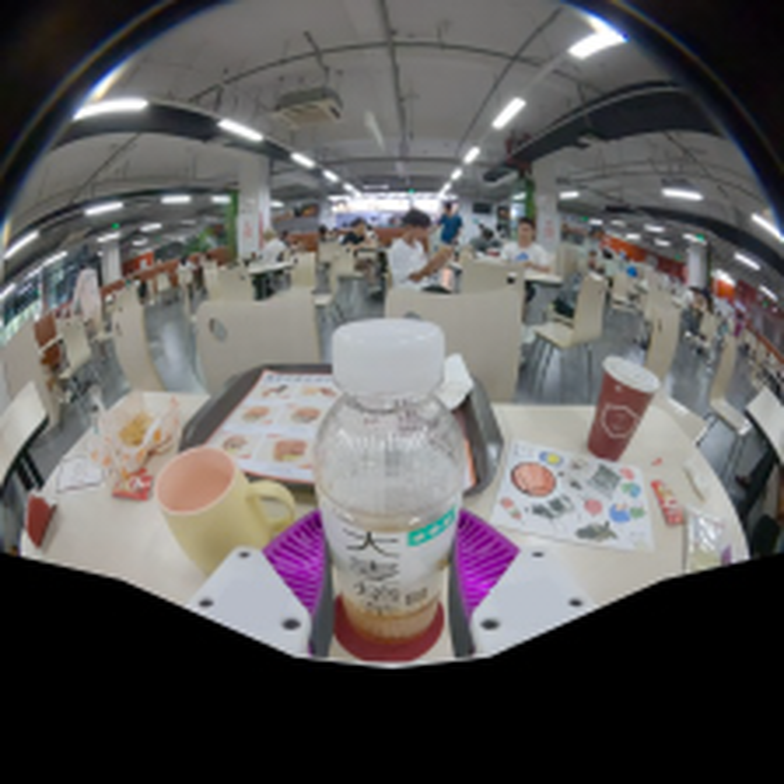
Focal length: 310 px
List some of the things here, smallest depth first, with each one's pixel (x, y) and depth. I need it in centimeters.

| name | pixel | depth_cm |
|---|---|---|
| yellow mug | [208, 502] | 24.9 |
| dark red paper cup | [628, 390] | 28.6 |
| illustrated paper sheet | [544, 491] | 30.8 |
| white napkin | [456, 383] | 46.2 |
| beige chair | [232, 337] | 70.5 |
| beige chair | [481, 330] | 71.4 |
| beige chair | [586, 327] | 158.1 |
| beige chair | [232, 285] | 189.8 |
| beige chair | [302, 274] | 309.0 |
| beige chair | [621, 285] | 361.9 |
| beige chair | [344, 267] | 370.6 |
| beige chair | [162, 285] | 500.7 |
| beige chair | [568, 260] | 503.2 |

